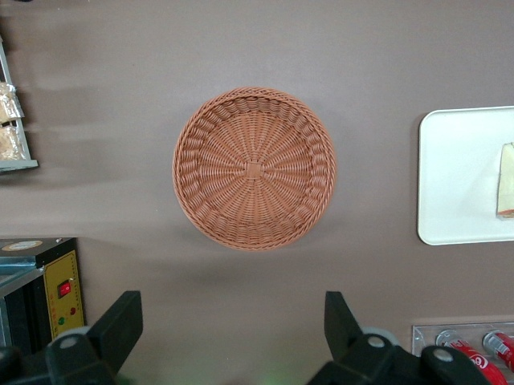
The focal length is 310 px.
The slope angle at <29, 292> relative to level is 61 degrees.
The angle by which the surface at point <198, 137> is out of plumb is 38 degrees.
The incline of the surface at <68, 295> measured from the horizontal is 89 degrees.
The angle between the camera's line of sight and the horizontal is 82 degrees.
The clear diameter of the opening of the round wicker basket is 10.9 inches.
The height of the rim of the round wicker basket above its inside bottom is 1.9 inches.
